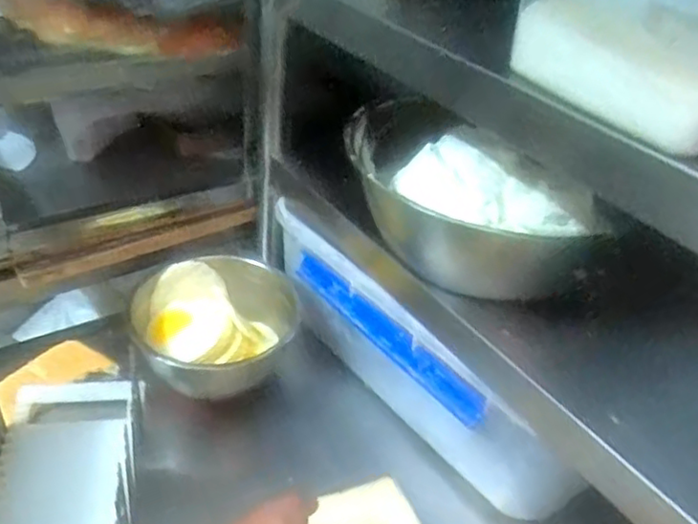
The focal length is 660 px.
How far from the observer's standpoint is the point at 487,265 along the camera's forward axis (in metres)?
0.544

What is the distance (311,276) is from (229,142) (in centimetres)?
29.9

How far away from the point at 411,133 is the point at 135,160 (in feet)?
1.422

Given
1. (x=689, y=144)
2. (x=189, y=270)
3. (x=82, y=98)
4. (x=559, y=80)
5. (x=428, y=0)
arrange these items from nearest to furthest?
1. (x=689, y=144)
2. (x=559, y=80)
3. (x=428, y=0)
4. (x=189, y=270)
5. (x=82, y=98)

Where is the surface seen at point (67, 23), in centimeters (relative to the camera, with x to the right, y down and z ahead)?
(-33.7, -28.6, 79.2)

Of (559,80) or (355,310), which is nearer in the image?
(559,80)

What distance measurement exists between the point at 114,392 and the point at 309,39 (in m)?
0.399

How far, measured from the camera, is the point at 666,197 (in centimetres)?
53.4

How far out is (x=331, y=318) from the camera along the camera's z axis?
739 millimetres

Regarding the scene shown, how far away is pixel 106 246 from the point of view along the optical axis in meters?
0.736

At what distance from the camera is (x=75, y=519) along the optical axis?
0.594 m

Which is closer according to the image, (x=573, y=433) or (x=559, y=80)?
(x=559, y=80)

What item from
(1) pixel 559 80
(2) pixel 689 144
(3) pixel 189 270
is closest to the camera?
(2) pixel 689 144

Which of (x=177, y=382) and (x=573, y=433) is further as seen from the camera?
(x=177, y=382)

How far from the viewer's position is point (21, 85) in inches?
25.56

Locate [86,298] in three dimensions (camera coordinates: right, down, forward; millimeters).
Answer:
(-433, 61, 1090)

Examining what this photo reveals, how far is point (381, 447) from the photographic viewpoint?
69.7 cm

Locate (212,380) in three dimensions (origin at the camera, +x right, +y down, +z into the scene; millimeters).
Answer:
(-140, 121, 677)

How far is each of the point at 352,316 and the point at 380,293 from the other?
0.048 meters

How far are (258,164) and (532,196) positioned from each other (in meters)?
0.369

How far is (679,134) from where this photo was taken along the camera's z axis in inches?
13.99

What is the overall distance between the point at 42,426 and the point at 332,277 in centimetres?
31.2

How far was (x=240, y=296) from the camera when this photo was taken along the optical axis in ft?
2.465
